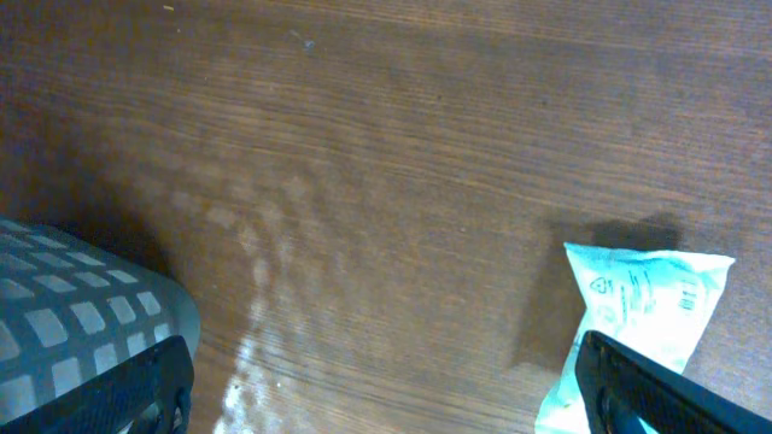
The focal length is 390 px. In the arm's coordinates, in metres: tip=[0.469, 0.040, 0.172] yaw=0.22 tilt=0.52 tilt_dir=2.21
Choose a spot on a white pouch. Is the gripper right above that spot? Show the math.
White pouch: at (653, 291)
Spot straight below the gripper: (443, 271)
Offset right in the image ~ 0.114 m
Offset up in the image ~ -0.003 m
Image right, in the arm's axes = (cos(yaw), sin(yaw)) = (cos(0.22), sin(0.22)) = (0.976, 0.218)
Image up, in the arm's axes = (-sin(yaw), cos(yaw)) = (-0.218, 0.976)
Move = offset right * image right + offset up * image up = 0.114 * (0.976, 0.218) + (-0.003) * (-0.218, 0.976) = (0.112, 0.022) m
New position = tip + move = (0.469, 0.040) + (0.112, 0.022) = (0.581, 0.062) m
Length of the move = sqrt(0.112**2 + 0.022**2) = 0.114 m
Lined up (within 0.02 m)? 0.114 >= 0.02, so no
